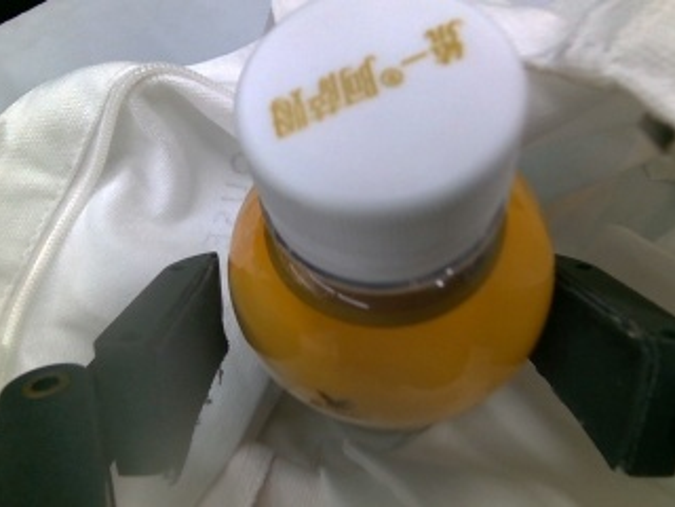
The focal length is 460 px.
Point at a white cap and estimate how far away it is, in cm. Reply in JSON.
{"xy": [380, 96], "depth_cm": 4.4}
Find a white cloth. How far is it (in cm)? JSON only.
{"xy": [102, 184], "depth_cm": 14.2}
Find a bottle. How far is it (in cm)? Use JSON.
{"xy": [391, 260], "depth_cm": 4.9}
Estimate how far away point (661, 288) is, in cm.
14.8
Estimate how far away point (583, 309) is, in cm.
7.8
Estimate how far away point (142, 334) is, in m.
0.069
